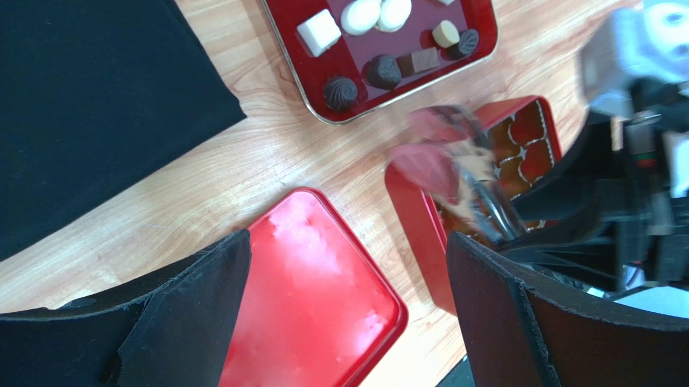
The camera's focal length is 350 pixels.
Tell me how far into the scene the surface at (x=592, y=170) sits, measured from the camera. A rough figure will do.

About 215 mm

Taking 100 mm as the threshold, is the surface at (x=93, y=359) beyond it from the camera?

No

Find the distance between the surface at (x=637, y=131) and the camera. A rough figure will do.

About 172 mm

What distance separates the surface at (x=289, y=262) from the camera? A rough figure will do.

About 300 mm

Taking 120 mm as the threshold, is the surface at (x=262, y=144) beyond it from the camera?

Yes

